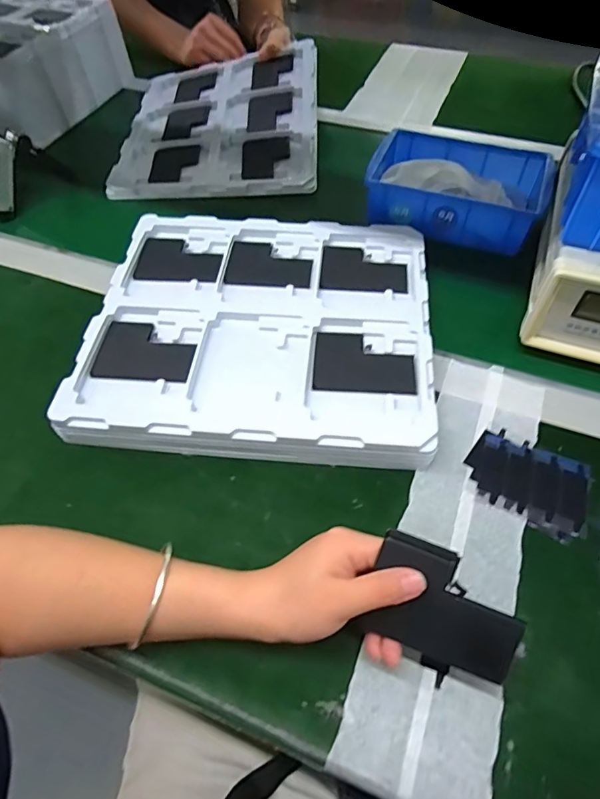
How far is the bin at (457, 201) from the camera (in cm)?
56.9
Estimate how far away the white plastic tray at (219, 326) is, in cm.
46.9
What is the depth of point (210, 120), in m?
0.68
